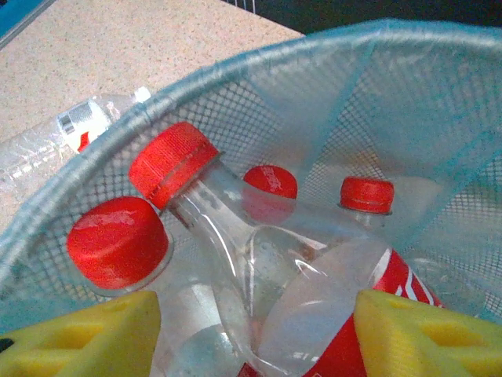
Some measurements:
- If a hand at the photo's centre reaches for the red cap at x=175, y=156, does it go right or left?
= left
- If the two vertical halves of the frame changed places, would the red cap at x=175, y=156 be found to the left of the centre line?
= no
